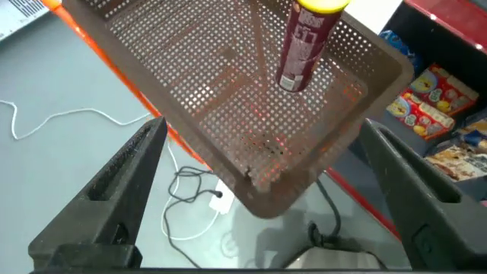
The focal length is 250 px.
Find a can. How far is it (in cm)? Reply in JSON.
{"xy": [315, 14], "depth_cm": 29.3}
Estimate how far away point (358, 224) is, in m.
1.21
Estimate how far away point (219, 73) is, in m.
0.50
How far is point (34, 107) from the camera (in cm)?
142.0
